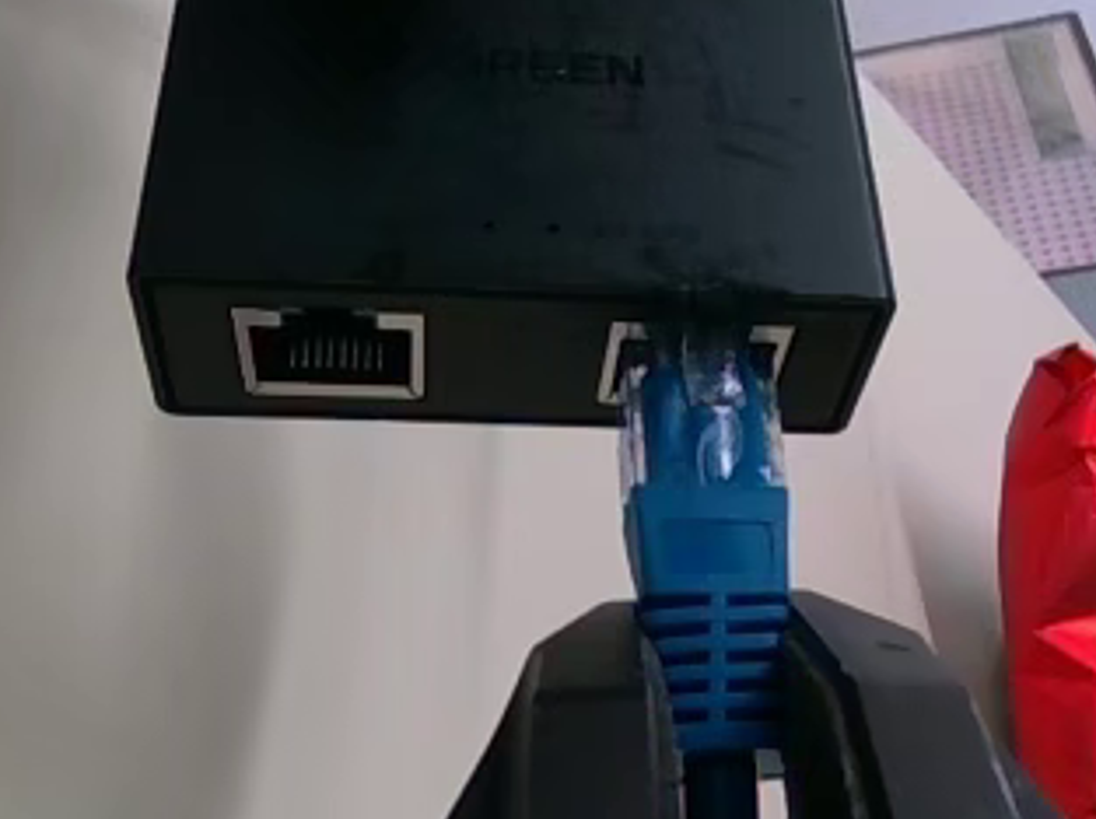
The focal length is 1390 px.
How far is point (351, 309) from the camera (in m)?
0.12
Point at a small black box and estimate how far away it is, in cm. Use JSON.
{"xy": [509, 152], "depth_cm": 12.0}
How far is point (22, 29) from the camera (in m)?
0.26
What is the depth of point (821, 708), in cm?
8.2
